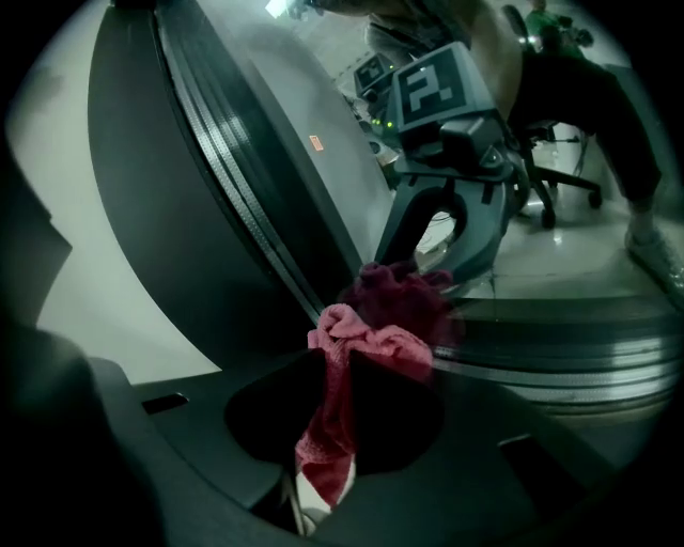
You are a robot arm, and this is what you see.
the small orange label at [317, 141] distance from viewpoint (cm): 20.5
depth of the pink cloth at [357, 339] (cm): 10.1
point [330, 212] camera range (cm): 20.8
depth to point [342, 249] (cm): 21.9
